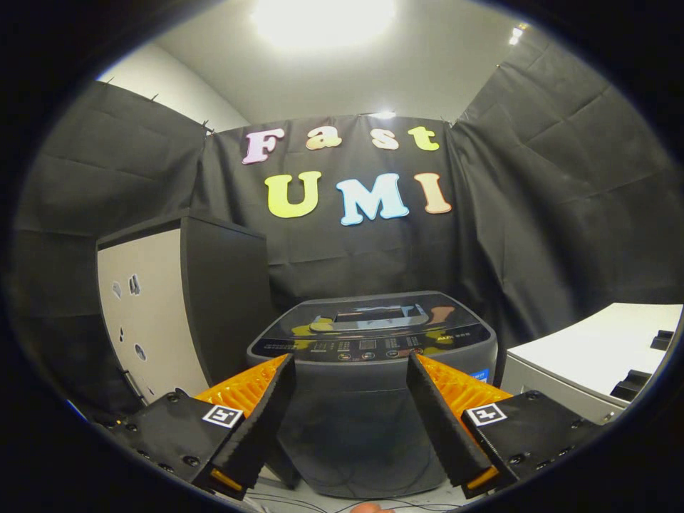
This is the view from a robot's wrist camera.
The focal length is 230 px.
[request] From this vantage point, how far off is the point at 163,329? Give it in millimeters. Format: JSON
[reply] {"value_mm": 308}
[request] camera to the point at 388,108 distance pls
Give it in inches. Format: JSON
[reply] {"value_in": 92.9}
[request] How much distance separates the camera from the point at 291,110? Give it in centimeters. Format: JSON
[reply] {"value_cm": 242.0}
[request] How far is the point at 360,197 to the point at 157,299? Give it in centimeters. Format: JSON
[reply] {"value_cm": 108.7}
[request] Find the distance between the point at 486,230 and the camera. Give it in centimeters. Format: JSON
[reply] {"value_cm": 100.6}
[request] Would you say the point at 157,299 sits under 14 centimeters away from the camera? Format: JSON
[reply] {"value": false}
